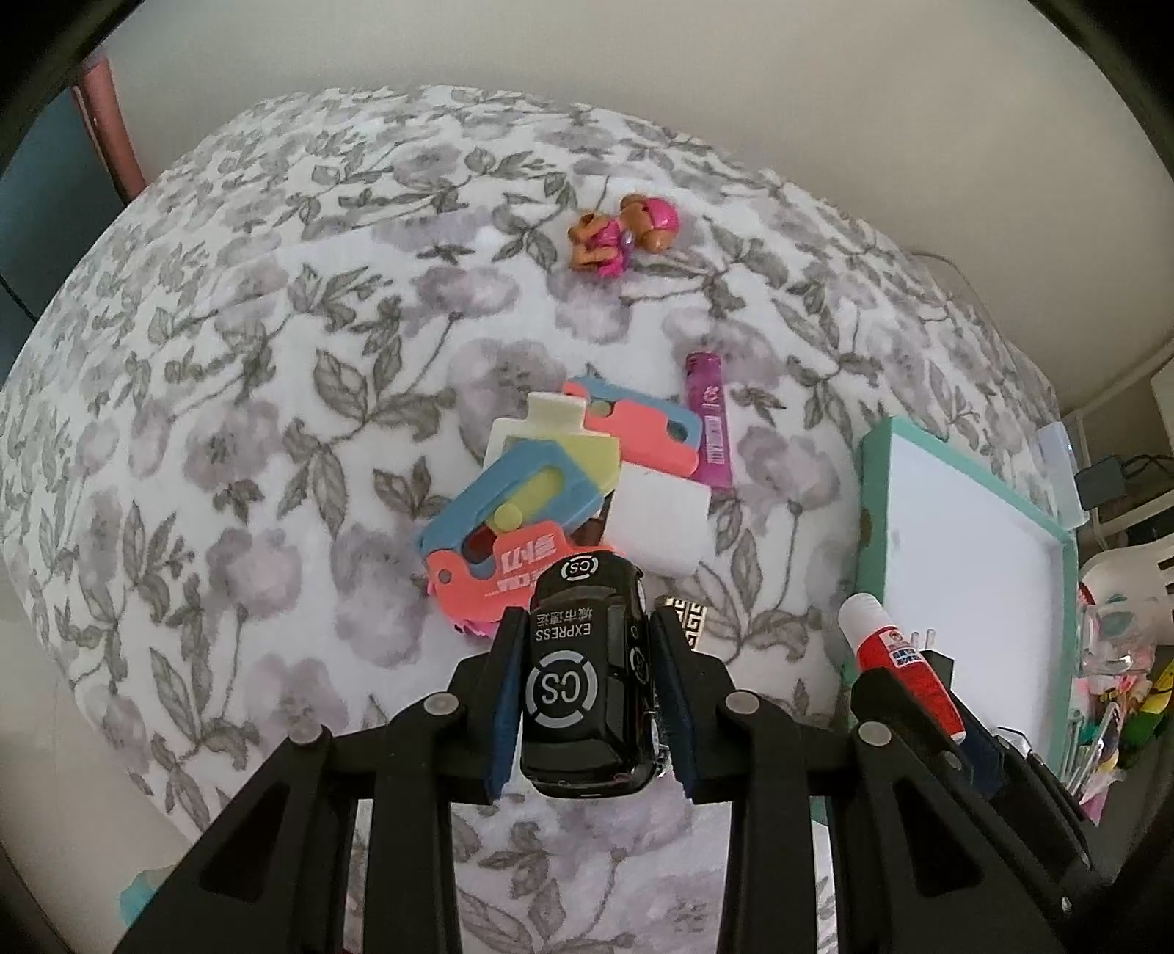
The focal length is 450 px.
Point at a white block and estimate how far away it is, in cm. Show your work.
Location: (658, 514)
Edge pixels: (647, 572), (674, 476)
Span in pixels = √((674 - 647)² + (572 - 476)²) = 100 px
True span ≈ 4.4 cm
Depth = focal length · true span / span in pixels = 450 · 4.4 / 100 = 19.8 cm
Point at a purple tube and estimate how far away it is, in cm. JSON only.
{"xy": [703, 365], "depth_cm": 23.6}
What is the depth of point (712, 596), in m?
0.208
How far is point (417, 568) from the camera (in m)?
0.194
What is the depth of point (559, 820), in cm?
16.6
